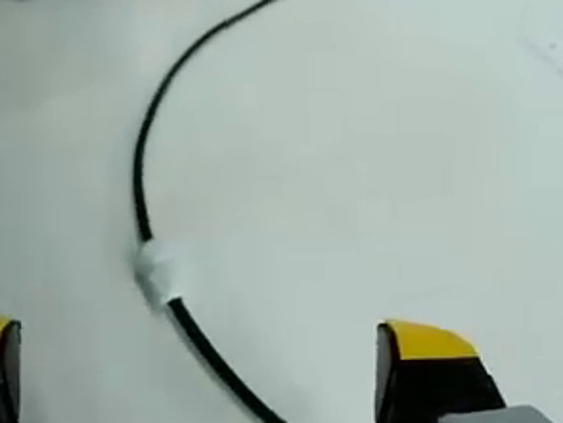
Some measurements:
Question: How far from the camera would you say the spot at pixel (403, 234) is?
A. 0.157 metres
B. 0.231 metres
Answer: B

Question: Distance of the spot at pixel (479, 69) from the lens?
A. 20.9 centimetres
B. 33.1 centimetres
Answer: B

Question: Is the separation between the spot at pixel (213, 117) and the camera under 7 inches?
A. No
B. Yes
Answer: A

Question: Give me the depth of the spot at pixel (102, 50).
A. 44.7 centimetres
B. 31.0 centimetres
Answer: B

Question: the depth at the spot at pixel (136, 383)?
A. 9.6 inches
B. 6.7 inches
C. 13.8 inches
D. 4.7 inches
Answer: B

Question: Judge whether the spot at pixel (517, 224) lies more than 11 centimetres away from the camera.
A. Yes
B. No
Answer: A

